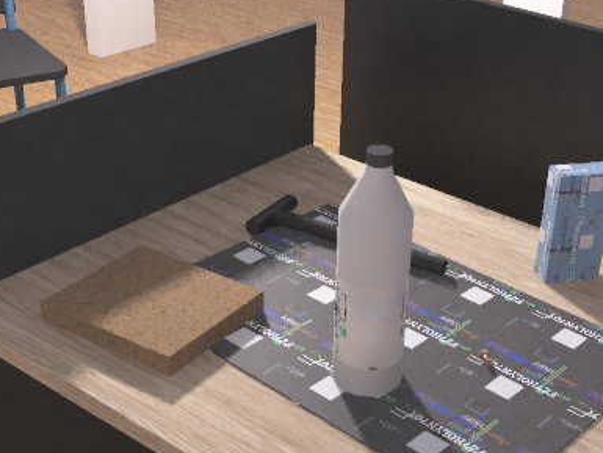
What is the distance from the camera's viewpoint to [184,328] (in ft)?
4.436

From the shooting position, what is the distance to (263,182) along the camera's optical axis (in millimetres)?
1815

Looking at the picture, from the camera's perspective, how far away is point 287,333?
4.587ft

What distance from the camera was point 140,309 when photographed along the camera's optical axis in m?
1.390

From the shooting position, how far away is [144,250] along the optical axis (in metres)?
1.531

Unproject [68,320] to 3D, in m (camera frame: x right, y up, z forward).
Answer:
(-0.302, -0.123, 1.385)

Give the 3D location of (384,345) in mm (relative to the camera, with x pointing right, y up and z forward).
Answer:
(99, -143, 1244)

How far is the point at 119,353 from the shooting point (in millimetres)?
1349

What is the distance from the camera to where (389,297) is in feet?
3.980

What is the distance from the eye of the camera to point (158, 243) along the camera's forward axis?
1.616 meters

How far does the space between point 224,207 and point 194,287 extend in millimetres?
309

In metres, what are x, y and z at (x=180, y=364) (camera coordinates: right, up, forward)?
(-0.150, -0.173, 1.320)

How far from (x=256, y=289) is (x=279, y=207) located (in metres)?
0.261

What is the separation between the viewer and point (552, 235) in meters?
1.487

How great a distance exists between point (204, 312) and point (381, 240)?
319 mm

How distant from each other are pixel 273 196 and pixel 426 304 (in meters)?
0.409
